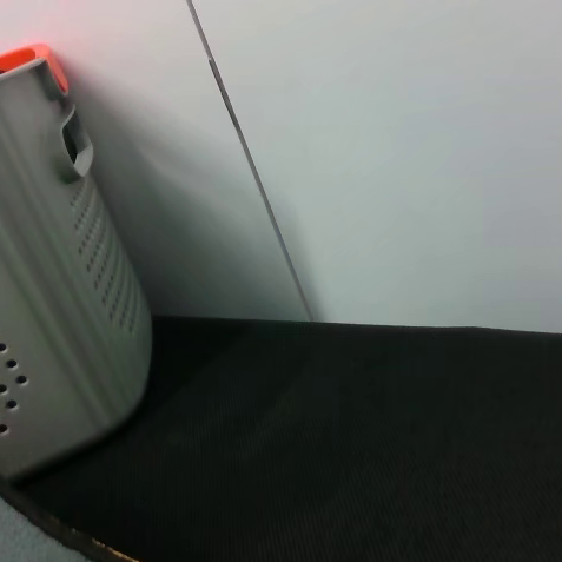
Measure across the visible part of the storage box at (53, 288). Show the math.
True size ≈ 22.5 cm
Opposite edges: (53, 73), (53, 460)
Apparent size = 460 - 73 = 387 px
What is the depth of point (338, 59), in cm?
42.6
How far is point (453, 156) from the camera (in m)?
0.429
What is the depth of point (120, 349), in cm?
43.1
